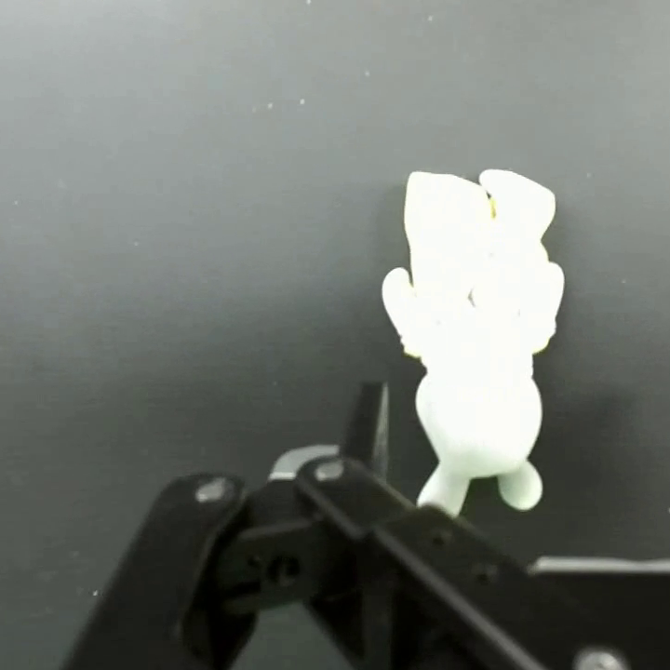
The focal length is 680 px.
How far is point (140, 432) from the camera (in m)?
0.208
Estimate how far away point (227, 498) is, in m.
0.108
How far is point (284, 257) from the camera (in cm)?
19.6
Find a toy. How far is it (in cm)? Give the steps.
Pixel: (474, 299)
Edge pixels: (472, 182), (472, 479)
Apparent size = 479 - 182 = 297 px
Real size ≈ 8.1 cm
Distance = focal length · real size / apparent size = 680 · 8.1 / 297 = 18.5 cm
